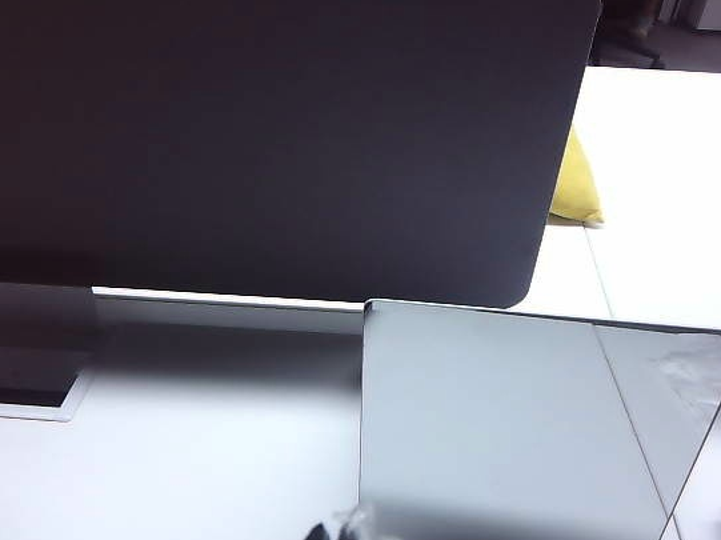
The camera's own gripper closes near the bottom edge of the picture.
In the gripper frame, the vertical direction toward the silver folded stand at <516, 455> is down.
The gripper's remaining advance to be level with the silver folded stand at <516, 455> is 7.6 inches.
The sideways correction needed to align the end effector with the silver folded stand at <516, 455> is 3.1 inches right.
